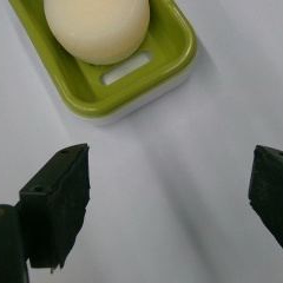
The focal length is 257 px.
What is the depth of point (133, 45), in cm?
16.4
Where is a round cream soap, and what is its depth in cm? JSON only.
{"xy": [97, 26], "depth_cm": 15.1}
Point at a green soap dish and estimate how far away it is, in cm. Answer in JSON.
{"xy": [166, 50], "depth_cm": 18.3}
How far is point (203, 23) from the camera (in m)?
0.199
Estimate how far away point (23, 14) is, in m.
0.168
